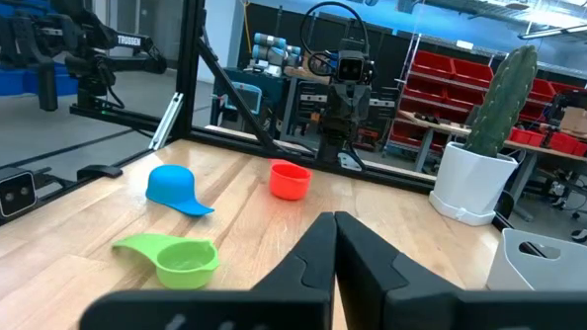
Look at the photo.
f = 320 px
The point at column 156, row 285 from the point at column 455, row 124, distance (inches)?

Somewhere around 146.8 in.

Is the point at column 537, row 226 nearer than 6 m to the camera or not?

yes

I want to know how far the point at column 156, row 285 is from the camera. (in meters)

Approximately 0.318 m.

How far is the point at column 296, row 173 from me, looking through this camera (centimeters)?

About 59.3 cm.

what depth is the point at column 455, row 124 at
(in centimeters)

That's 347.0 cm.

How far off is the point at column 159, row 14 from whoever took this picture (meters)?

I'd say 4.064 m.

